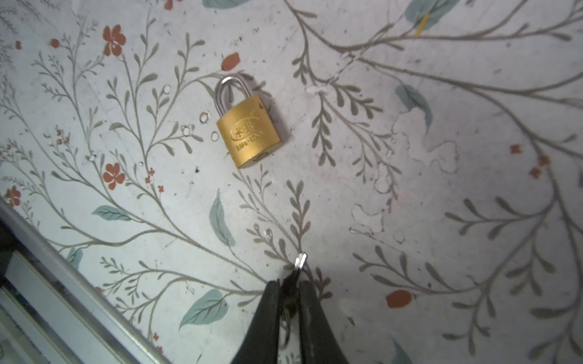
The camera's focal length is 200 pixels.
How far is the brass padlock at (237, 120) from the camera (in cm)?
9.4
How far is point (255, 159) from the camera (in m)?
0.098
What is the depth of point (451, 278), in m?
0.084
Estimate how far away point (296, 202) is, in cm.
9.9
